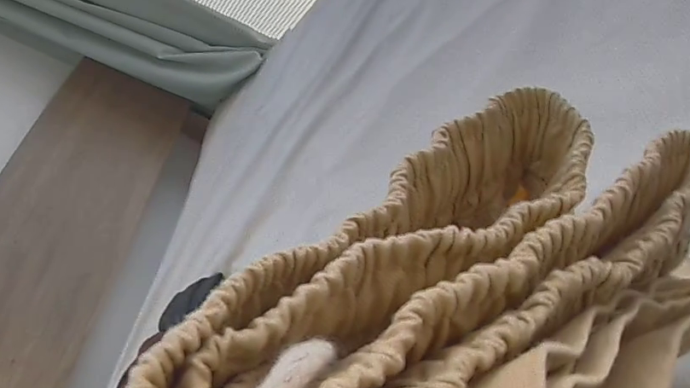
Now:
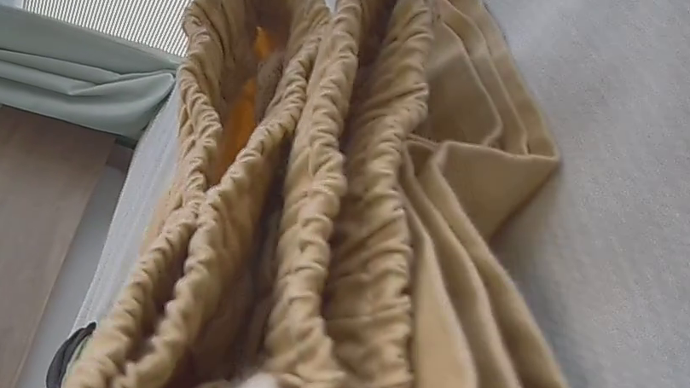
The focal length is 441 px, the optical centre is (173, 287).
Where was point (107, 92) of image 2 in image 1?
[194, 61]
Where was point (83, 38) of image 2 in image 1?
[178, 6]
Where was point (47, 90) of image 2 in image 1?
[135, 51]
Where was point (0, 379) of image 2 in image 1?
[75, 320]
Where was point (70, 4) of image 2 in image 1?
out of view
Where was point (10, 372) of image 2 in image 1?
[85, 315]
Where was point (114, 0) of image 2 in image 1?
out of view
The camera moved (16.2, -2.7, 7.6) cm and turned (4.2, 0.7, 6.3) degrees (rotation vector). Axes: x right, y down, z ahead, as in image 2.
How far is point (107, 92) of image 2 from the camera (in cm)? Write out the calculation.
In image 1: (194, 61)
Lens distortion: too large to triangulate
Depth ≈ 116.5 cm
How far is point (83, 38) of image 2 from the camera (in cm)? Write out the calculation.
In image 1: (178, 6)
Lens distortion: too large to triangulate
Depth ≈ 109.8 cm
